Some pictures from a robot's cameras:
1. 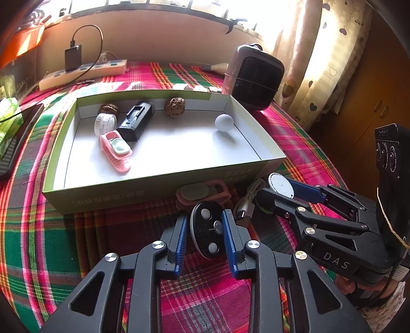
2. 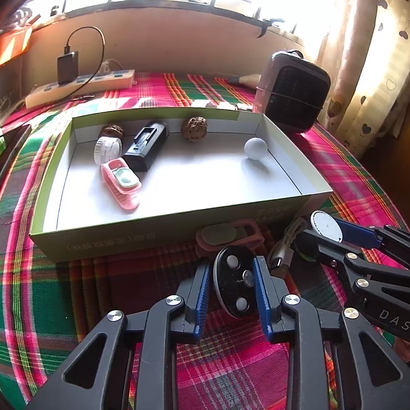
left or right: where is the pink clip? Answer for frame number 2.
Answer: left
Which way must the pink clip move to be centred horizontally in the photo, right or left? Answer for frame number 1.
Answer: right
